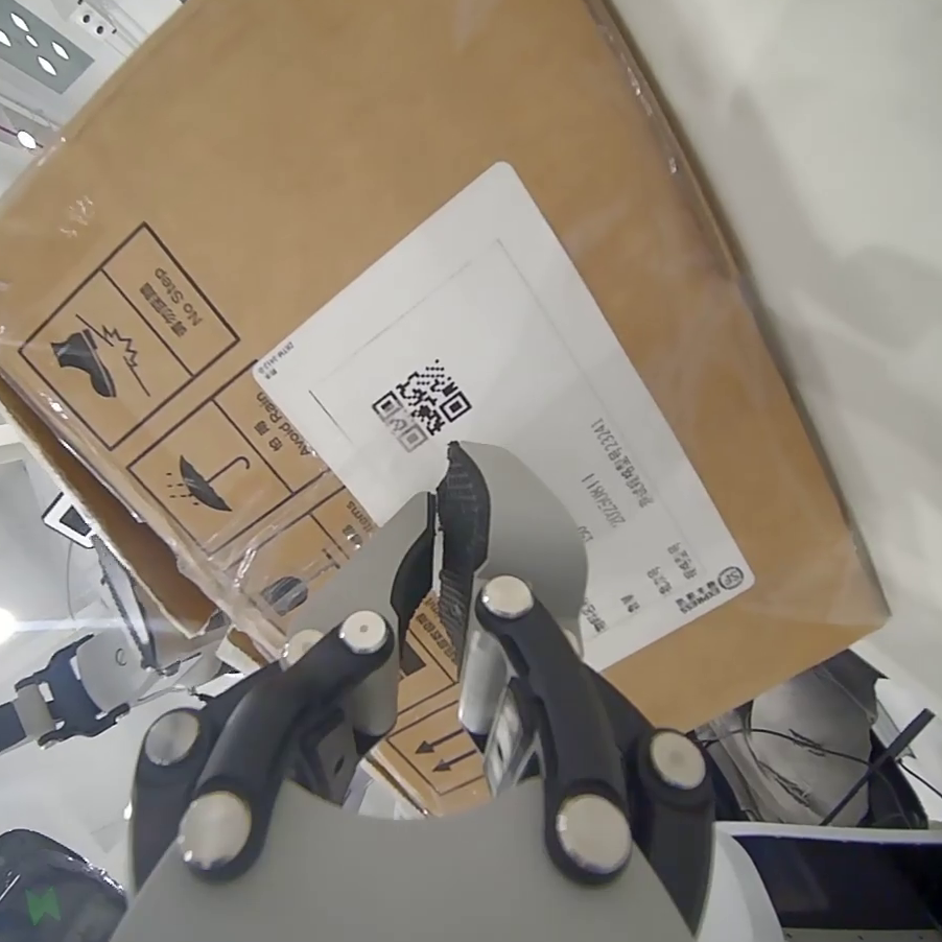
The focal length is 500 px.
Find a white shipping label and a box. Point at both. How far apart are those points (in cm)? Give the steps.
White shipping label: pixel (525, 374), depth ≈ 12.6 cm
Box: pixel (361, 214), depth ≈ 11.4 cm
Difference in the image plane ≈ 5.3 cm
Depth difference = 12.6 − 11.4 = 1.2 cm
Straight-line distance = √(difference in the image plane² + depth difference²) = √(5.3² + 1.2²) = 5.4 cm
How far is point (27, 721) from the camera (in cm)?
23.4
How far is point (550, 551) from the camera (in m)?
0.103
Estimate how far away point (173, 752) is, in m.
0.069
